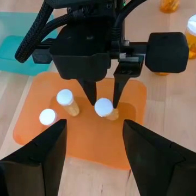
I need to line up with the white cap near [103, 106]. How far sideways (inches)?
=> 1 right
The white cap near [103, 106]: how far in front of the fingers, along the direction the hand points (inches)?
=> 6
